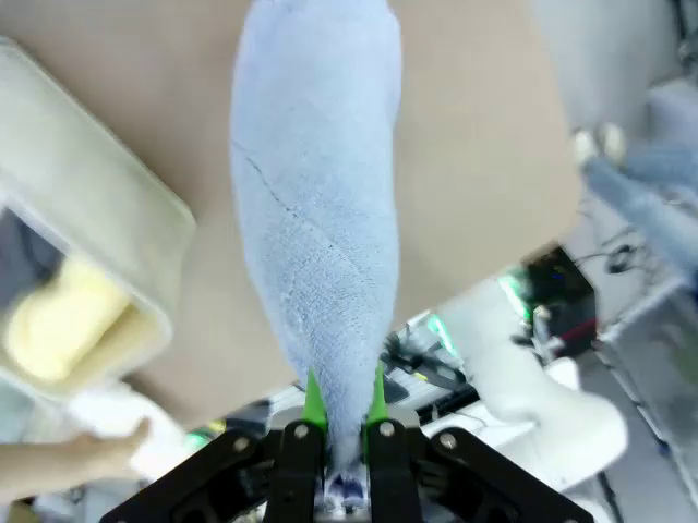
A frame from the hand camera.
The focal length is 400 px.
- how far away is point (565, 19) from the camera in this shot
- About 107.2 cm.
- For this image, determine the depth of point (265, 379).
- About 55.3 cm.
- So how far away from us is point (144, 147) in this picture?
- About 29.7 cm.
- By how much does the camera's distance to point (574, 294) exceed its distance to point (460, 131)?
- About 95.1 cm.
